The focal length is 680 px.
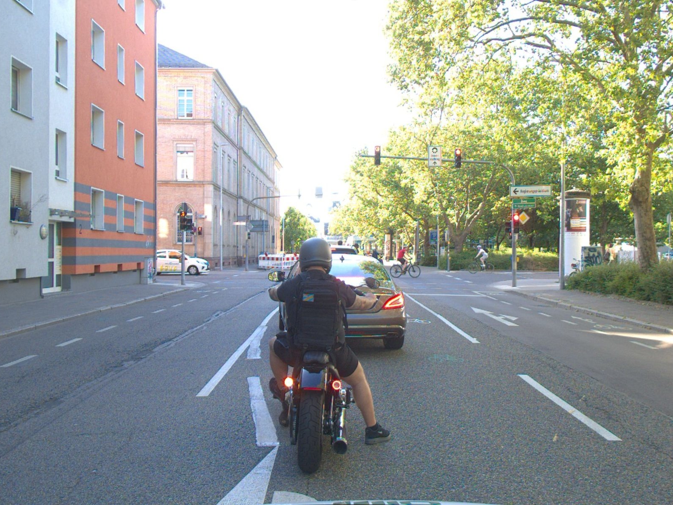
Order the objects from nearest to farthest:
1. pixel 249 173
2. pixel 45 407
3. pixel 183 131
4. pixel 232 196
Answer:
pixel 45 407, pixel 183 131, pixel 232 196, pixel 249 173

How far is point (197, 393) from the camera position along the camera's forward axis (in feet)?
24.4

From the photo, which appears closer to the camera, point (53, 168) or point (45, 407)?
point (45, 407)

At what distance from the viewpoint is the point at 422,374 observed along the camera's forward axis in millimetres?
8465

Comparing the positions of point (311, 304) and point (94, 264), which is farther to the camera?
point (94, 264)

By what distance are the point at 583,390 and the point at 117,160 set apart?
22.0 metres

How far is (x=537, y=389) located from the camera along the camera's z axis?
7.73 metres

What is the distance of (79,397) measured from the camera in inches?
289

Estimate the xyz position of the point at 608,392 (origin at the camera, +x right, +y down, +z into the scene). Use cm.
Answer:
(306, 149, 757)

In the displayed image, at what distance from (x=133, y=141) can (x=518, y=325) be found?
62.8ft

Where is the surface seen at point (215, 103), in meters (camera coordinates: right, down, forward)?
(-8.75, -10.29, 49.33)

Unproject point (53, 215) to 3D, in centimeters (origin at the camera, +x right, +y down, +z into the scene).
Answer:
(-841, -104, 2035)

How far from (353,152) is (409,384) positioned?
68632 millimetres

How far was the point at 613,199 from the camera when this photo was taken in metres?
21.6

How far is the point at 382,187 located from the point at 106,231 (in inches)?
2167

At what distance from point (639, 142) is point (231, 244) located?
134 ft

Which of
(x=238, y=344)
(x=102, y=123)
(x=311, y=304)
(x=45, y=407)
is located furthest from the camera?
(x=102, y=123)

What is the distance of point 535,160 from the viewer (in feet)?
166

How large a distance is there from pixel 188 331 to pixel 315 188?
38.9 metres

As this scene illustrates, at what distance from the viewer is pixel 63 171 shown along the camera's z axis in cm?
2143

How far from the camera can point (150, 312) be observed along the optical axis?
17342 mm

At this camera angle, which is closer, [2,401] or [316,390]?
[316,390]

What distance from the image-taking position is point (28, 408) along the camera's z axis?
695 cm
